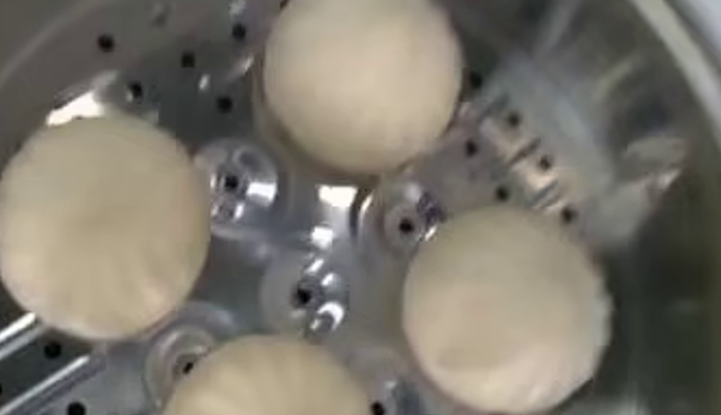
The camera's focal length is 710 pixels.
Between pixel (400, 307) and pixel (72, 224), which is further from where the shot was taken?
pixel (400, 307)

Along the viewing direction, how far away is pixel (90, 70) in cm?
roughly 27.1 cm

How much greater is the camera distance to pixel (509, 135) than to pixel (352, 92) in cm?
roughly 5.2 cm

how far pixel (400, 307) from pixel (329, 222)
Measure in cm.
roughly 4.2 cm

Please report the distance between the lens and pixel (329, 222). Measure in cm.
roughly 27.7 cm

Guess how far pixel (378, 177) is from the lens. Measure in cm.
roughly 28.5 cm

